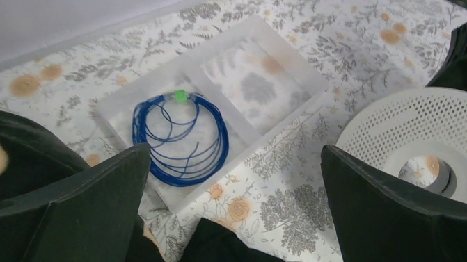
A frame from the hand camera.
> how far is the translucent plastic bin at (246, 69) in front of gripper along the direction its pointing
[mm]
299 mm
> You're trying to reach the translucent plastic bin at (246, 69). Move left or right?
right
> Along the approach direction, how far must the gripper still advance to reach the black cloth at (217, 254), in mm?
15 mm
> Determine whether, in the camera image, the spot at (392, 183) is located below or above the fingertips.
below
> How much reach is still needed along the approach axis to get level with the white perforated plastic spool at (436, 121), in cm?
10.6 cm
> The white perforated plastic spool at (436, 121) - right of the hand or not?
yes
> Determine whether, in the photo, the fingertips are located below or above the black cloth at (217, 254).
above
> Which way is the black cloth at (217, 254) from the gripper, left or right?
left
